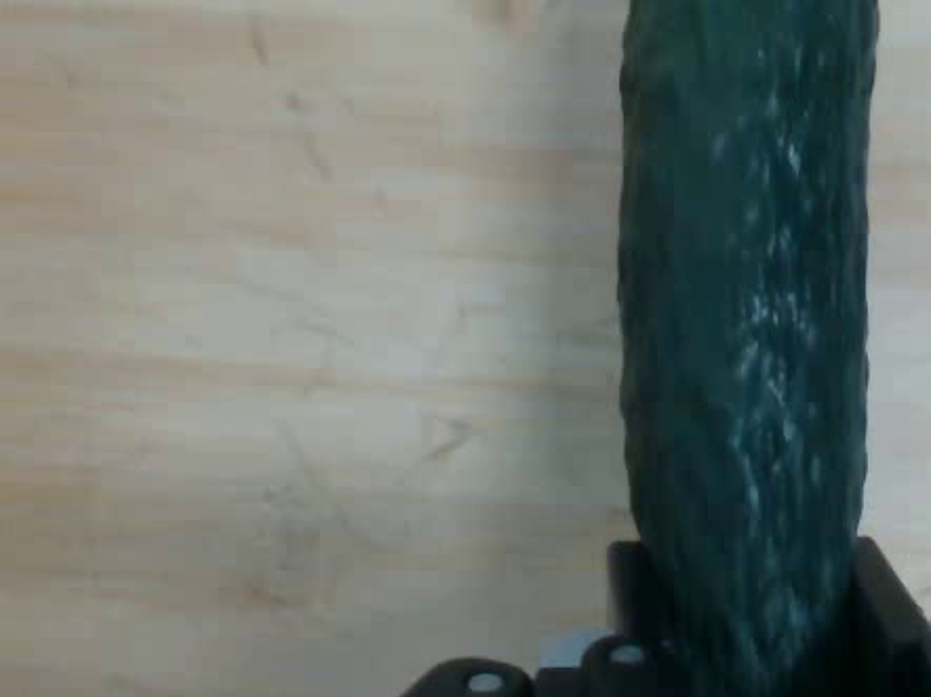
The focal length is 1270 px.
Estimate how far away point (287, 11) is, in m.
0.25
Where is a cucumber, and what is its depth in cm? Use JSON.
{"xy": [750, 344], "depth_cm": 16.4}
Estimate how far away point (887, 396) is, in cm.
23.0
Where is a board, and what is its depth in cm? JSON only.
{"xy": [247, 386], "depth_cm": 23.9}
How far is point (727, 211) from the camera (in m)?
0.16
